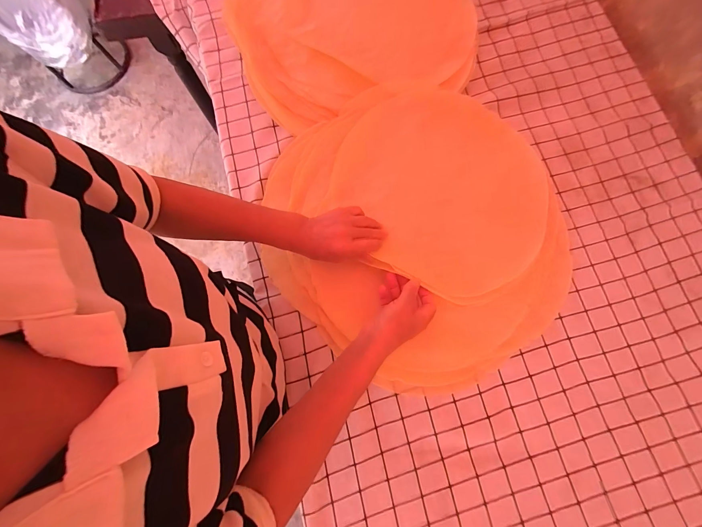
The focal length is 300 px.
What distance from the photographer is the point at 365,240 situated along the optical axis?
0.442 m

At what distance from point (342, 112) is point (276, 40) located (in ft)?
0.630

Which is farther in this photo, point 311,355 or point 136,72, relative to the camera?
point 136,72

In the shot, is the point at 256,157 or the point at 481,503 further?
the point at 256,157

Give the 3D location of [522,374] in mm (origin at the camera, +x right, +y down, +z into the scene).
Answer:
(263, 170, 468)

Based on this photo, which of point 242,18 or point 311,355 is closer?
point 311,355

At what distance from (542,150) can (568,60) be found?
0.675 ft

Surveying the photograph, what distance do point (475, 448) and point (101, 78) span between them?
7.298 ft

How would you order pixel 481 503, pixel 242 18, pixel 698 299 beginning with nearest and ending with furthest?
pixel 481 503, pixel 698 299, pixel 242 18

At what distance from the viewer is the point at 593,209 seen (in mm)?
528

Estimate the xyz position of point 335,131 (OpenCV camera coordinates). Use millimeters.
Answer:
(-27, -229, 529)

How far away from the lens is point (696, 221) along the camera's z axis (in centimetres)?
51.3

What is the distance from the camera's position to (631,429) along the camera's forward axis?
1.457 feet

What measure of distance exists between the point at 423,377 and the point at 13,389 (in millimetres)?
417

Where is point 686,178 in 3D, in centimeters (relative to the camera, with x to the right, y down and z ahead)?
(58.5, -14.8, 53.0)

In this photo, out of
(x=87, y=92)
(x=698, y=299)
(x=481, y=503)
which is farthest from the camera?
(x=87, y=92)

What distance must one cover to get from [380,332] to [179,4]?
2.668 ft

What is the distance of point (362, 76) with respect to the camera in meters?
0.529

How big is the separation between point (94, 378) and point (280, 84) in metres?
0.554

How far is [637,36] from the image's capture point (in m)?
0.647

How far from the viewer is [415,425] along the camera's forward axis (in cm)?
45.1

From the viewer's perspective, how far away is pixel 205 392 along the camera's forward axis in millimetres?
214

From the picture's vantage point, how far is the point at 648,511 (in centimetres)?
41.3
